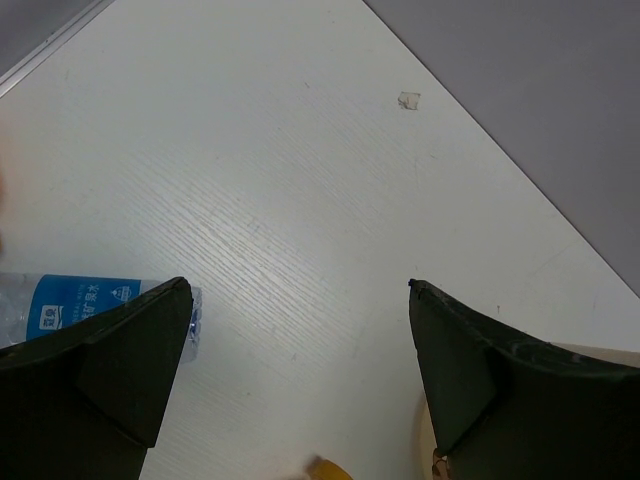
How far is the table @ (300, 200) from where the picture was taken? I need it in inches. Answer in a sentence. The z-distance from the camera to the table @ (300, 200) is 15.2 inches.
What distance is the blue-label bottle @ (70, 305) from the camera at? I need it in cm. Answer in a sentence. The depth of the blue-label bottle @ (70, 305) is 25.5 centimetres.
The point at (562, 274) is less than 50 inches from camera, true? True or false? true
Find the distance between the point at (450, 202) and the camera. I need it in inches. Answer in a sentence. The point at (450, 202) has a depth from the camera of 17.9 inches.
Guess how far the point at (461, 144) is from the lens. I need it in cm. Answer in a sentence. The estimated depth of the point at (461, 144) from the camera is 46.7 centimetres.
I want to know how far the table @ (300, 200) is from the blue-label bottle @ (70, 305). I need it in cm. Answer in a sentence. The straight-line distance between the table @ (300, 200) and the blue-label bottle @ (70, 305) is 21.3 centimetres.
